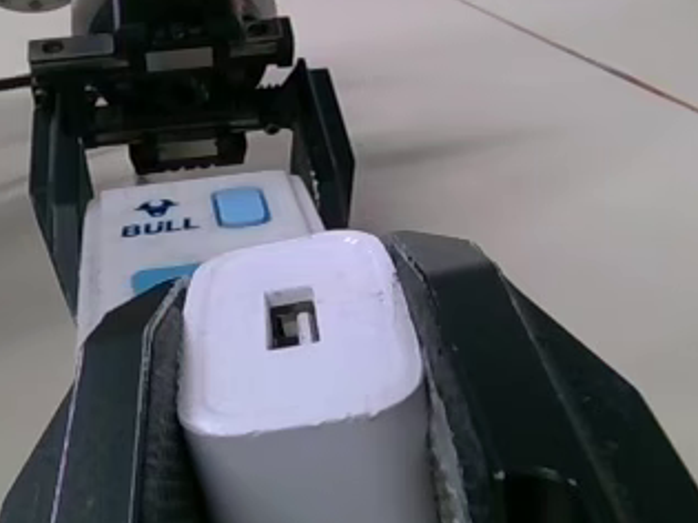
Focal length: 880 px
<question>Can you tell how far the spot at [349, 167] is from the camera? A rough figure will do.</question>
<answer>23 centimeters</answer>
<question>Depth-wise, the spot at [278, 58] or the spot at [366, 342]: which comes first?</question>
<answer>The spot at [366, 342]</answer>
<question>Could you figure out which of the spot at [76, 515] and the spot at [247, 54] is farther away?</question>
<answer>The spot at [247, 54]</answer>
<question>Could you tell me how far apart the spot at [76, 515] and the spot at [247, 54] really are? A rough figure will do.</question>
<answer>19 centimeters</answer>
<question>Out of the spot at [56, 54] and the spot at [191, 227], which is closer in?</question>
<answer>The spot at [191, 227]</answer>
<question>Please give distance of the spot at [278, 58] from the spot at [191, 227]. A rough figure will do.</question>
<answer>7 centimeters</answer>
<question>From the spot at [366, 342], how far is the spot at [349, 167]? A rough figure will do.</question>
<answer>16 centimeters</answer>
